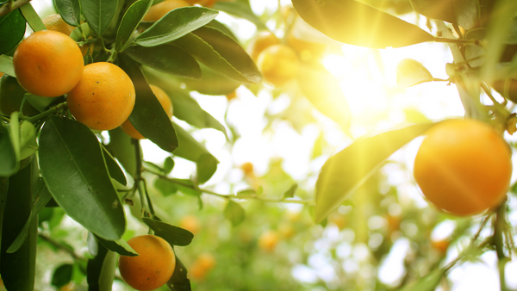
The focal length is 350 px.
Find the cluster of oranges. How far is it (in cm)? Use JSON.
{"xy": [78, 79], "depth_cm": 21.8}
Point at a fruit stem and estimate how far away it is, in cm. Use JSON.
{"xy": [46, 113], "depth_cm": 23.1}
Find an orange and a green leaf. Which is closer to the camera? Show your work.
Orange: at (464, 167), depth: about 19.0 cm
Green leaf: at (80, 177), depth: about 21.3 cm
Compare the depths: 19.0 < 21.3
Closer: orange
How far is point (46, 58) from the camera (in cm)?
19.7
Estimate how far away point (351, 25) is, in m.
0.246
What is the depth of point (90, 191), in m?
0.209
